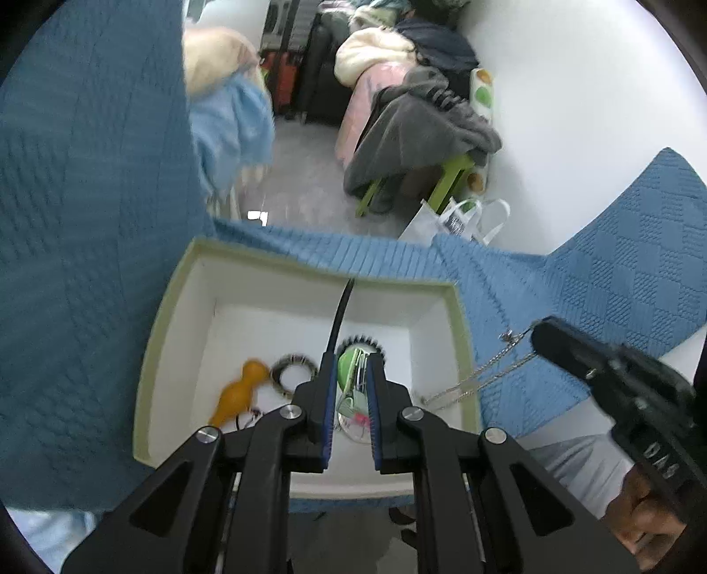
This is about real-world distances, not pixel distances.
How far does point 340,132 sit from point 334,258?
41.46 inches

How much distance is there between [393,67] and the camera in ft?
2.463

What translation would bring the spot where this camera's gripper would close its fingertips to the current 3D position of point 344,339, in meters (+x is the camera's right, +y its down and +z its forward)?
(-0.006, 0.018, 0.170)

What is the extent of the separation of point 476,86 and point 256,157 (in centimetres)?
90.8

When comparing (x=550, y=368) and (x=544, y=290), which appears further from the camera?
(x=544, y=290)

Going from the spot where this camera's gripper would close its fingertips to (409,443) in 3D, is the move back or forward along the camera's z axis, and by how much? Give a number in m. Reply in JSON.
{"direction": "back", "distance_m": 0.062}

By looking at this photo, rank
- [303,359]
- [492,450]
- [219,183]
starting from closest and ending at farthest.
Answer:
[492,450] → [303,359] → [219,183]

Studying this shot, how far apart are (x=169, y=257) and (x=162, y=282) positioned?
26 millimetres

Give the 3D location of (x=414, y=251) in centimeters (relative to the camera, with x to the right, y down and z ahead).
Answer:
(10.0, -6.3, 41.1)

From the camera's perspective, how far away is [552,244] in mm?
621

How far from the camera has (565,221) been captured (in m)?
0.568

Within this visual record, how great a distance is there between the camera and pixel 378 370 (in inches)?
4.15

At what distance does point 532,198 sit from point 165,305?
3.062 feet

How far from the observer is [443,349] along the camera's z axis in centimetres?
24.4

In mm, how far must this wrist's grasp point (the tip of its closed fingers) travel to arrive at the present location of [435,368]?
154

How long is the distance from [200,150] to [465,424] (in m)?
0.427

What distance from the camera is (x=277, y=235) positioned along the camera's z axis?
35.7 centimetres

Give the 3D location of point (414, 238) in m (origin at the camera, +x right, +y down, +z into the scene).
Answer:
(0.187, -0.156, 0.771)

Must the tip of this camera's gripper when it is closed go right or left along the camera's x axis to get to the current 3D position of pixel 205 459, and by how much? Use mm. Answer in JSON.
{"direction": "left", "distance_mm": 37}

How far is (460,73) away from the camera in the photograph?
777mm

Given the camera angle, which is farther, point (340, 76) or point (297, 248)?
point (340, 76)

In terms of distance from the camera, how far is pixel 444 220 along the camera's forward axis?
666 mm

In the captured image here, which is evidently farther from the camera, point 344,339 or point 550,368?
point 550,368

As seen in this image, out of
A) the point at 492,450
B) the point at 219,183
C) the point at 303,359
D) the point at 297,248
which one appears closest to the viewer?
the point at 492,450

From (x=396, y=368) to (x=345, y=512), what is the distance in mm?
507

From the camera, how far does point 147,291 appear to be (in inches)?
7.17

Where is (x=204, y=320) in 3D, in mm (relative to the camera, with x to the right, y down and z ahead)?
(-147, 29, 246)
